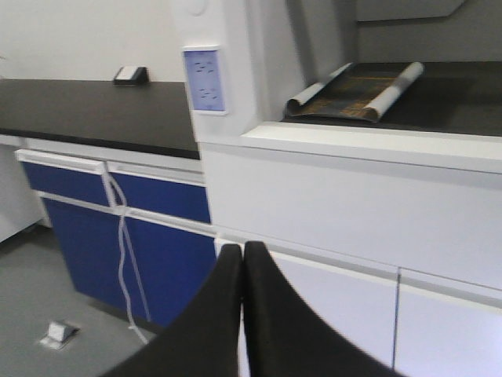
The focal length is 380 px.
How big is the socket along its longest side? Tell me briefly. About 0.104 metres, I think.
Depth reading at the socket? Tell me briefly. Somewhere near 0.625 metres.
